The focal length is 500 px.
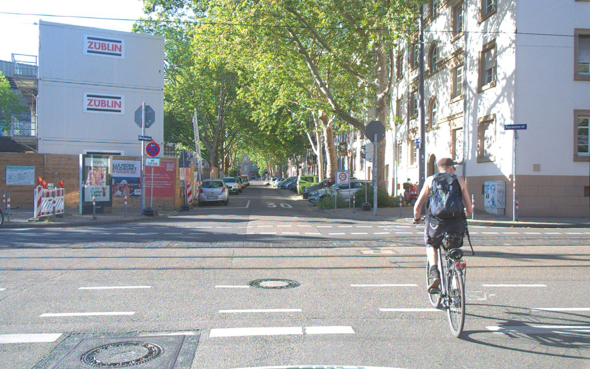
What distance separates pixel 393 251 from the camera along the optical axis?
1096 cm

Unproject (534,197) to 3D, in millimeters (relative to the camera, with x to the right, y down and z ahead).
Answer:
(9658, 620, 20431)

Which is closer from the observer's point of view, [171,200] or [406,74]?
[171,200]

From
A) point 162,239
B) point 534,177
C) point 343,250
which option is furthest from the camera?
point 534,177

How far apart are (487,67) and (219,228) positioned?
49.3 feet

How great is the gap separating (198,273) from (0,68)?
69388 millimetres

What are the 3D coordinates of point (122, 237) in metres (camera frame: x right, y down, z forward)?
(-4.91, 1.47, 13.69)

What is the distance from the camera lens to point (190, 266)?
29.1 feet

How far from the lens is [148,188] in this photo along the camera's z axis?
24.7 metres

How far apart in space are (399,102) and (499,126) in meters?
16.3

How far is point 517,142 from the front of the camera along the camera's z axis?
1908 centimetres

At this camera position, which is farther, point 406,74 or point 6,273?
point 406,74

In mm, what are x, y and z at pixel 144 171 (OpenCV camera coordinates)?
(-6474, -411, 20645)

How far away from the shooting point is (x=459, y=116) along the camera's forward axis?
25.8 m

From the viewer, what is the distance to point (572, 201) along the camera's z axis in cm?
2061

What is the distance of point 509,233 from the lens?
1512 cm

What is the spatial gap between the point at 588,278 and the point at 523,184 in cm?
1324

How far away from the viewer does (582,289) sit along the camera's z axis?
722cm

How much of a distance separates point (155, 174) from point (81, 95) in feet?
18.2

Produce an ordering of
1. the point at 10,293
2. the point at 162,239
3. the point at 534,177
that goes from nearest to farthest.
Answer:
the point at 10,293 < the point at 162,239 < the point at 534,177

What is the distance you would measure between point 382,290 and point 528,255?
510 cm

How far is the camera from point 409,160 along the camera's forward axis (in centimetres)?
3443
